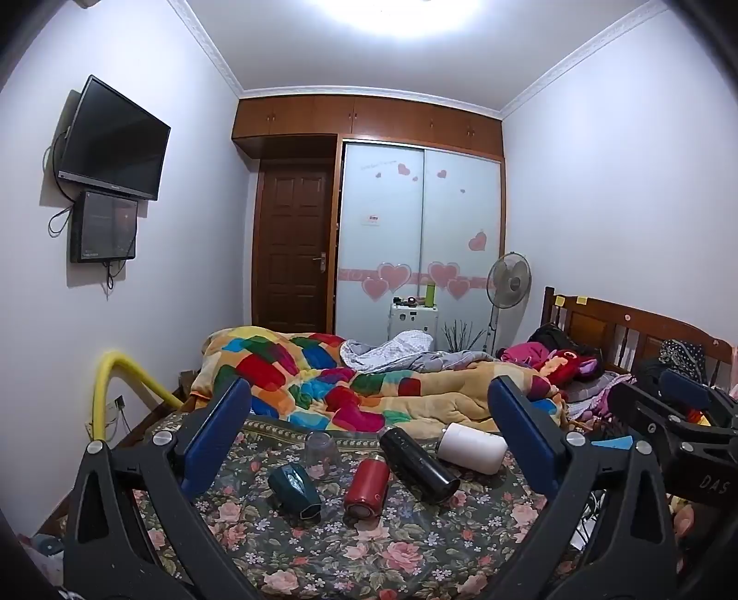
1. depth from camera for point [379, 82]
~2.0 meters
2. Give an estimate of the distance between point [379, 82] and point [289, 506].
~2.8 meters
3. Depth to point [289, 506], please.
~0.3 meters
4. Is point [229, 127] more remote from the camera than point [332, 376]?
Yes
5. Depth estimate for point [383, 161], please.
~2.3 meters
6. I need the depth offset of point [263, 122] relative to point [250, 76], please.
~0.3 meters
